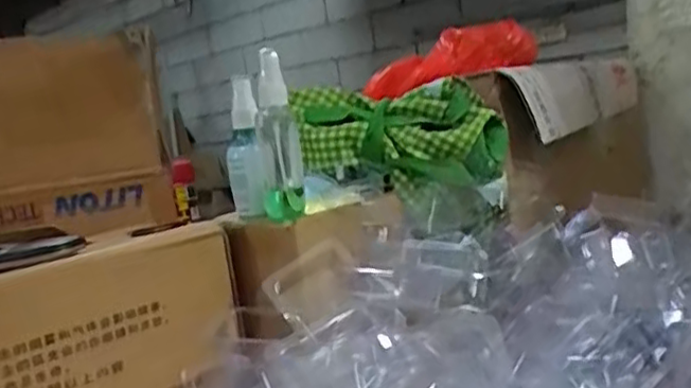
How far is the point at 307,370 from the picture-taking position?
0.511 metres

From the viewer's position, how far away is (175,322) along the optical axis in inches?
22.52

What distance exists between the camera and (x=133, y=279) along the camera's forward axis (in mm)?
551

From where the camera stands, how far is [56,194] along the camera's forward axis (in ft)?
2.607

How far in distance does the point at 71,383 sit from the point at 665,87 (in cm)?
82.9

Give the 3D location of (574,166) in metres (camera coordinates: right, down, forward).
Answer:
(0.282, -0.033, 0.878)

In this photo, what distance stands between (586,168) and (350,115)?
35.7 centimetres

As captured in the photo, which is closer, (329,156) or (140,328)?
(140,328)

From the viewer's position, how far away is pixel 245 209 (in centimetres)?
63.6

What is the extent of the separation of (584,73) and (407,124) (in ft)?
0.892

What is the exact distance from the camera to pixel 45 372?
1.652ft

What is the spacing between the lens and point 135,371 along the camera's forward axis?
21.70 inches

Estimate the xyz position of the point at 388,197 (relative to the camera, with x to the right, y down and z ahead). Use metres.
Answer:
(0.038, 0.003, 0.632)

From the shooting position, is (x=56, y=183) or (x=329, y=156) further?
(x=56, y=183)

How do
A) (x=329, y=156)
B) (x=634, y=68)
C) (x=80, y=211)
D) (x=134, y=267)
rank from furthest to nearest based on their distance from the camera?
(x=634, y=68)
(x=80, y=211)
(x=329, y=156)
(x=134, y=267)

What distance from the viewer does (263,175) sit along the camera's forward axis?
630 millimetres

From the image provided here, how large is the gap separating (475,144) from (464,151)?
0.011 m

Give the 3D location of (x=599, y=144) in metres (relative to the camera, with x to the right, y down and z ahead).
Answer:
(0.312, -0.061, 0.878)

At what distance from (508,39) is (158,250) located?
45.8 centimetres

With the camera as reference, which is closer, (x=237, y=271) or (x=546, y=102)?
(x=237, y=271)

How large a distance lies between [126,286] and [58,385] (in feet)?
0.275

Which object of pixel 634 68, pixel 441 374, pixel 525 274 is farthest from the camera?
pixel 634 68

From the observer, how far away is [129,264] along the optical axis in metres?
0.554
